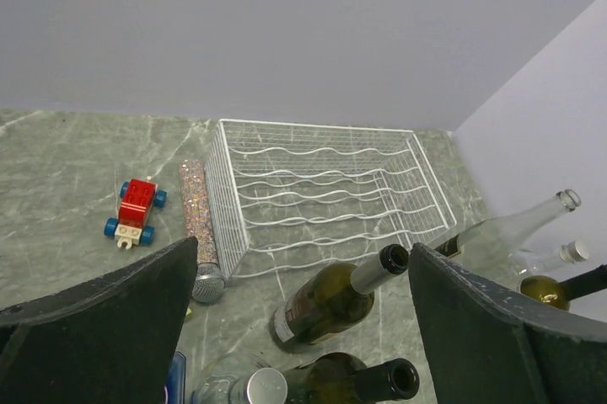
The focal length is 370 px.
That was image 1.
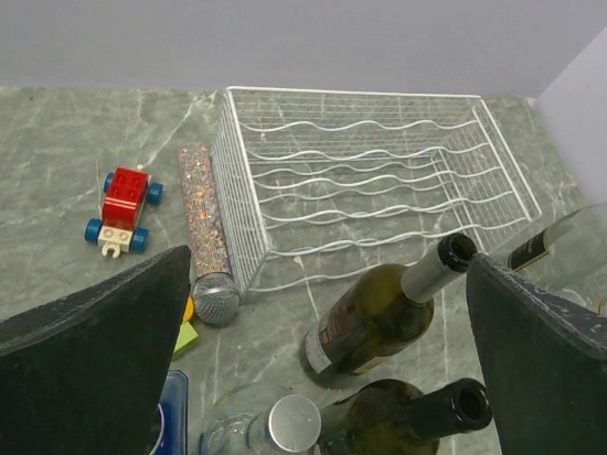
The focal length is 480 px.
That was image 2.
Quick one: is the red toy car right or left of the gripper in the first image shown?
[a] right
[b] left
b

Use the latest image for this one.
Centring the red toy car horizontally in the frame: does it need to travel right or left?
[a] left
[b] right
b

